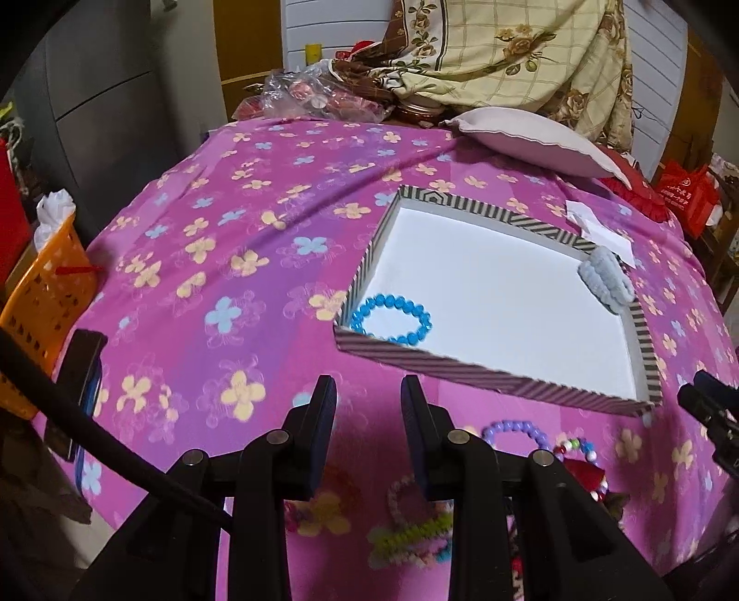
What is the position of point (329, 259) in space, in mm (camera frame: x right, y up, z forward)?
(-44, 55, 302)

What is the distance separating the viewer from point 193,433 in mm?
183

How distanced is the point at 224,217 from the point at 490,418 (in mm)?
411

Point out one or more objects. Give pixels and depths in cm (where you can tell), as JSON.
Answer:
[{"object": "purple bead bracelet", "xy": [514, 429]}, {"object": "grey fluffy scrunchie", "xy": [605, 282], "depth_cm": 25.9}, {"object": "blue bead bracelet", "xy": [392, 319]}, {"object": "bed", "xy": [194, 277], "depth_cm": 26.7}, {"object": "striped tray", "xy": [487, 373], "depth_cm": 19.0}]

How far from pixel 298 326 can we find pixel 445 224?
0.728ft

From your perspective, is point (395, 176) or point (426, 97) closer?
point (395, 176)

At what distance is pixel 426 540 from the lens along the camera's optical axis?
5.52 inches

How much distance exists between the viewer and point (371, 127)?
1.969 feet

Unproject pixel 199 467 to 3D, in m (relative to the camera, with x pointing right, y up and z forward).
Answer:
(-0.048, -0.044, 0.060)

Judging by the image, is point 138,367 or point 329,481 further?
point 138,367

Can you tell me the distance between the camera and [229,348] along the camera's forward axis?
23.2 centimetres

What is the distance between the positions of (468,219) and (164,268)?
0.389 metres

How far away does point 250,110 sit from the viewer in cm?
69.5

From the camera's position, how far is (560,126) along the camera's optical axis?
1.358ft

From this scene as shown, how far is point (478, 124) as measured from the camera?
0.409m

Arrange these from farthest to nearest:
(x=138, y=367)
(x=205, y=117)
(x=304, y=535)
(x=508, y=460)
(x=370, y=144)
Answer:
(x=205, y=117) > (x=370, y=144) > (x=138, y=367) > (x=304, y=535) > (x=508, y=460)

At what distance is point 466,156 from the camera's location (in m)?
0.500

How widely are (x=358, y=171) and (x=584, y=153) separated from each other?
1.508ft
